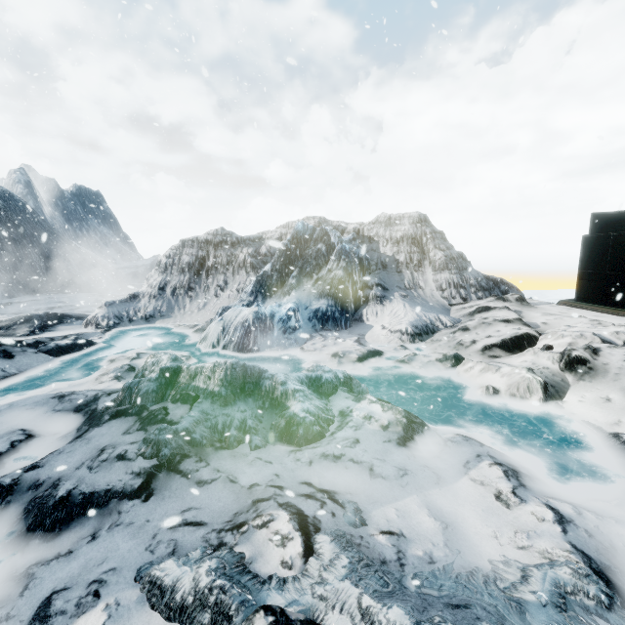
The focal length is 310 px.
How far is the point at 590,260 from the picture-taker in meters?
12.8

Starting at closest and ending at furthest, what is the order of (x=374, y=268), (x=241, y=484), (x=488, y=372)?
(x=241, y=484) < (x=488, y=372) < (x=374, y=268)

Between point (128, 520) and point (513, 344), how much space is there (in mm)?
9754

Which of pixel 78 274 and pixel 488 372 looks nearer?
pixel 488 372

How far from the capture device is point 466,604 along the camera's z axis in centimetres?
271

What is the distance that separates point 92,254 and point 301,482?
50488 mm

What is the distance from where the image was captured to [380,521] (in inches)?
150

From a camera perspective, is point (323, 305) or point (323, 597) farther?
point (323, 305)

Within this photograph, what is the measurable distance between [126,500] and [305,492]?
2350mm

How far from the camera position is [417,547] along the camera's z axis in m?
3.47

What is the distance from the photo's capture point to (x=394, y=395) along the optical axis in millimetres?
7984

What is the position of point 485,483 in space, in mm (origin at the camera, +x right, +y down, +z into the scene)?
(2433, 2406, 4387)

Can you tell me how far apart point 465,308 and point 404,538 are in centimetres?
1233

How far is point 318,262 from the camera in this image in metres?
16.6

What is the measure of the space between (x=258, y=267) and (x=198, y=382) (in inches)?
525

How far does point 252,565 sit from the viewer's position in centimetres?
314

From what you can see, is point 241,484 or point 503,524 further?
point 241,484

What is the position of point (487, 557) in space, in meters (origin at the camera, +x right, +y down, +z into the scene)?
(1.92, 2.68, 3.43)

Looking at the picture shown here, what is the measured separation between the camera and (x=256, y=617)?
2605 mm

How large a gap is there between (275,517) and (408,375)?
6.22 metres

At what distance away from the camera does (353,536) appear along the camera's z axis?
3531 millimetres

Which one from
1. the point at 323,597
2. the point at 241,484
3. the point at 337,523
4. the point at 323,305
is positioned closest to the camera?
the point at 323,597

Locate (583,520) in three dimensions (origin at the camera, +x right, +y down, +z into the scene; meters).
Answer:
(3.32, 2.54, 3.83)
